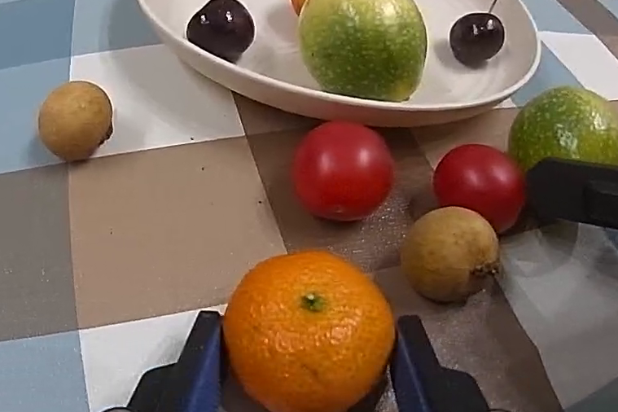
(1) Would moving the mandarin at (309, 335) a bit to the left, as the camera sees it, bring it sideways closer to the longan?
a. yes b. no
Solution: b
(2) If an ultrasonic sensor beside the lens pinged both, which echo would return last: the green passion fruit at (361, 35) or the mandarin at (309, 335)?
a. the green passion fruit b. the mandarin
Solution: a
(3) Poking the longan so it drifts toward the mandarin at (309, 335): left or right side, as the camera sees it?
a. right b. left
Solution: a
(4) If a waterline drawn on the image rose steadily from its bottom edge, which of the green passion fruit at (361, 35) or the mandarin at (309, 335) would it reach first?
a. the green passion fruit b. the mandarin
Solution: b
